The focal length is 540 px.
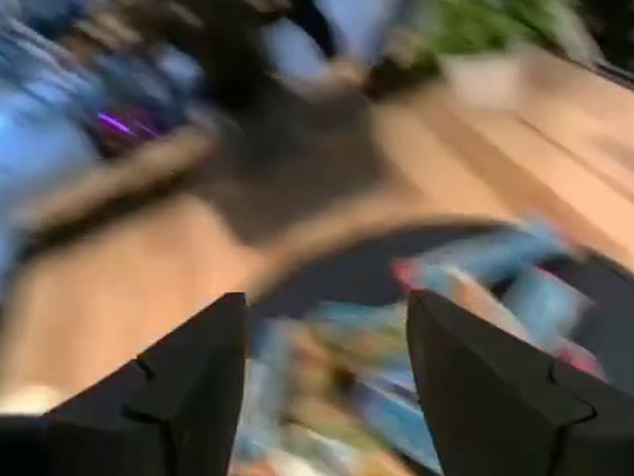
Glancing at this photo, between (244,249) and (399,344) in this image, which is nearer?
(399,344)

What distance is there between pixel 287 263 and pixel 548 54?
1.394 feet

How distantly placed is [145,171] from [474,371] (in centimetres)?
78.0

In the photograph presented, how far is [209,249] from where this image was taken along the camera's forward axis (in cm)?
59.3

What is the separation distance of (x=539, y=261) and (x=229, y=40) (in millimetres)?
328

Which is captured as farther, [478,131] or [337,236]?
[478,131]

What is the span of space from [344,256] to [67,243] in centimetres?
41.5

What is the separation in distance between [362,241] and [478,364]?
0.439 meters

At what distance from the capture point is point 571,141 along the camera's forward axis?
1.745 feet

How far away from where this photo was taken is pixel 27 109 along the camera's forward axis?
155.55 inches

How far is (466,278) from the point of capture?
35.5 cm

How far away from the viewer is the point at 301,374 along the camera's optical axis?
394mm

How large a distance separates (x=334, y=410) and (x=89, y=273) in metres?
0.406

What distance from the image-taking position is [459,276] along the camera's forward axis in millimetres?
361

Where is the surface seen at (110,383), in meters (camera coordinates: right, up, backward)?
(-0.026, -0.018, -0.067)

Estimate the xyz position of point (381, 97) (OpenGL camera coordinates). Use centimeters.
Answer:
(8.6, 18.9, -73.2)

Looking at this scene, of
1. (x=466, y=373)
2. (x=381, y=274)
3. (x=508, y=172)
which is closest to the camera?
(x=466, y=373)

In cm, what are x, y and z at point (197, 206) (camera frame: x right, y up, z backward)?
(-15.1, 4.0, -67.4)

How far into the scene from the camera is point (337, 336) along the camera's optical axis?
0.406 m

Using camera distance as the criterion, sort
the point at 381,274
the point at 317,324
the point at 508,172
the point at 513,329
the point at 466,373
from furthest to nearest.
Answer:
the point at 508,172 > the point at 381,274 > the point at 317,324 > the point at 513,329 > the point at 466,373

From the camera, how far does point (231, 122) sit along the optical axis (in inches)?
25.74

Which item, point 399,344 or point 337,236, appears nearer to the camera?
point 399,344

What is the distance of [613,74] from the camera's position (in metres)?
0.595
